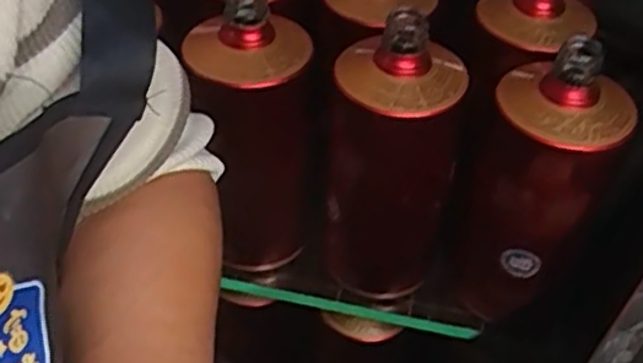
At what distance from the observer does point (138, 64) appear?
253 mm

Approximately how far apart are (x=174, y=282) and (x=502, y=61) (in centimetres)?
27.5

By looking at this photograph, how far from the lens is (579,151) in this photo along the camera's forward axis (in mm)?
408

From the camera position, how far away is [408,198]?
0.478 metres

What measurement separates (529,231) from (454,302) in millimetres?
94

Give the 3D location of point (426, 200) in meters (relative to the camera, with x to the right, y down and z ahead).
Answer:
(0.068, 0.012, 0.480)

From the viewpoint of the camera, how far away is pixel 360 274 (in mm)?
530

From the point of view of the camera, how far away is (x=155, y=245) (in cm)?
30.9

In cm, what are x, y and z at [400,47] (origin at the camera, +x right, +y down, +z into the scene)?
(4.6, -7.8, 42.7)

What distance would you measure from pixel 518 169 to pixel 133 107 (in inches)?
9.89

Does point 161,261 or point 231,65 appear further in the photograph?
point 231,65

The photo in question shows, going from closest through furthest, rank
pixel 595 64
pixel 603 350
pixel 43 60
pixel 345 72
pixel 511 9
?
1. pixel 43 60
2. pixel 603 350
3. pixel 595 64
4. pixel 345 72
5. pixel 511 9

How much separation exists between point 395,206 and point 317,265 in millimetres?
104

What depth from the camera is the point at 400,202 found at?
47.7cm

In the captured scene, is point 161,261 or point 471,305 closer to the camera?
point 161,261

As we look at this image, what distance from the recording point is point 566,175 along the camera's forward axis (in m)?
0.423

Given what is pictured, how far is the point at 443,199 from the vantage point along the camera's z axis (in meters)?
0.478

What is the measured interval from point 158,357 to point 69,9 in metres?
0.126

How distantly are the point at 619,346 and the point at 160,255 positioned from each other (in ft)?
0.710

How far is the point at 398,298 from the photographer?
536mm

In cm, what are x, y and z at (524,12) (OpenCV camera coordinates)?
(13.7, -11.4, 49.5)

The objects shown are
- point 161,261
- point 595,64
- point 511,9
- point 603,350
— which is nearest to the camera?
point 161,261
